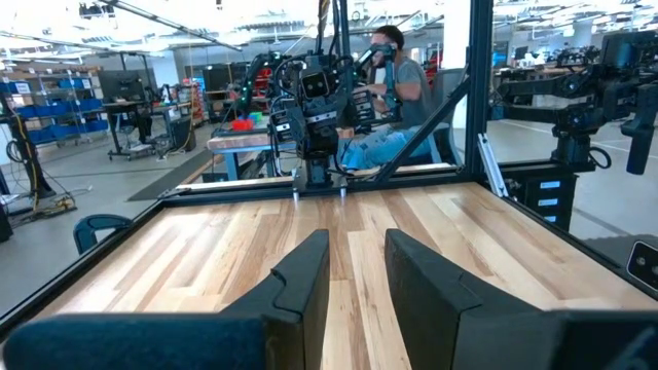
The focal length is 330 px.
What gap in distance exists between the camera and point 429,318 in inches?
2.84

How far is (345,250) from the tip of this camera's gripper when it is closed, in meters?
0.41

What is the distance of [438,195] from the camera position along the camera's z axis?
2.321 ft

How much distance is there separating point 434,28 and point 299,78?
14.875ft

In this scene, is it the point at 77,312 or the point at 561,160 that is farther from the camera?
the point at 561,160

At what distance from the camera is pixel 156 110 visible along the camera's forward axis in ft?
16.48

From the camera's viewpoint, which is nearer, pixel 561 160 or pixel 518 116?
pixel 561 160

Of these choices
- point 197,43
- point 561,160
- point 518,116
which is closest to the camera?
point 561,160

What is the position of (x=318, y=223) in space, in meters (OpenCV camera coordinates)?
(-0.024, 0.066, 0.623)

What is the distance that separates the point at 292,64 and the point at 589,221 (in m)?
2.32

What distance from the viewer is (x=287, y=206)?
0.72m

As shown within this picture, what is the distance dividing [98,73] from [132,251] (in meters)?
5.69

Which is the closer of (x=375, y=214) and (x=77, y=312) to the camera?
(x=77, y=312)

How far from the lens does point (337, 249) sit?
0.52 meters

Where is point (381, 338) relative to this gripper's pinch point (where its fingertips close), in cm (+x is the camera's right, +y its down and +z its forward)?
(4.1, 13.4, 22.6)

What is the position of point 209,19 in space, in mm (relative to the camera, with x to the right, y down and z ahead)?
(-1711, -2372, 4638)

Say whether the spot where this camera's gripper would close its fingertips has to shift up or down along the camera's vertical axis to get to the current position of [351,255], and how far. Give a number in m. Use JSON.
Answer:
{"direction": "down", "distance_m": 0.082}

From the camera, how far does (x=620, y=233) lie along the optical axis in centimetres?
192.2

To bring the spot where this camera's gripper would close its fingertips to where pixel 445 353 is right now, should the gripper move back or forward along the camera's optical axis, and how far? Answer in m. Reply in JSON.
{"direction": "back", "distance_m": 0.044}

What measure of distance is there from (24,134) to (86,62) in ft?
5.79

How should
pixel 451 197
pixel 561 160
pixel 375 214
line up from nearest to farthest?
pixel 375 214
pixel 451 197
pixel 561 160

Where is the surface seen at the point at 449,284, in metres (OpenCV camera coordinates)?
(0.025, 0.020, 0.069)

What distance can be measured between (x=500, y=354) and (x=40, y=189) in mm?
5202

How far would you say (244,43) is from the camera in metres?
4.75

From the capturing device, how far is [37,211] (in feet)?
11.62

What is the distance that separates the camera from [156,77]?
5.05 meters

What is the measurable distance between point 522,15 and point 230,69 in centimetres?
381.8
